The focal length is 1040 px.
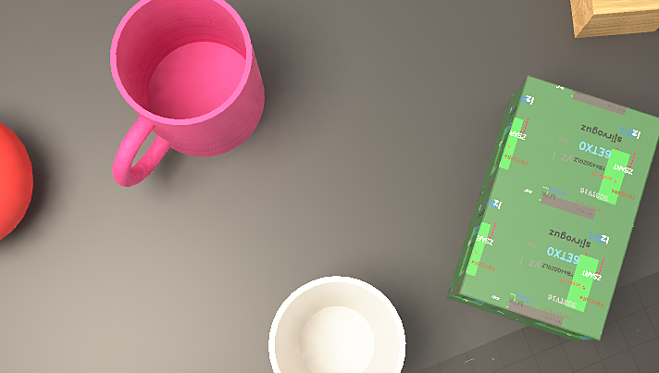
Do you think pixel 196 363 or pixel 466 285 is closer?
pixel 466 285

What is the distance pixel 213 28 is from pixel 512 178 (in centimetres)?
19.6

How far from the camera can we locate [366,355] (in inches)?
24.38

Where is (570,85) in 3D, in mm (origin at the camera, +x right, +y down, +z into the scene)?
(150, -63, 646)

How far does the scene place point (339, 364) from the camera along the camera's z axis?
619 mm

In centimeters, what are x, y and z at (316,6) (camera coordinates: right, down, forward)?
(-0.8, -11.3, 65.4)

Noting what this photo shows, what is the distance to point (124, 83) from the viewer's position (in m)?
0.562

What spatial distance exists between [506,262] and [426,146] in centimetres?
10.8

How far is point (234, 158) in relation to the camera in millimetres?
641

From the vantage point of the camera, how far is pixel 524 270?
56.2cm

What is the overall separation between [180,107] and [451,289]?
199 mm

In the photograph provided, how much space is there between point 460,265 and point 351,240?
0.070 metres

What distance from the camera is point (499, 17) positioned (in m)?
0.652

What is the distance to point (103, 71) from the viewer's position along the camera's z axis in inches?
25.55

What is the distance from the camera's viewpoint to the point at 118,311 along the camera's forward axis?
2.060 ft
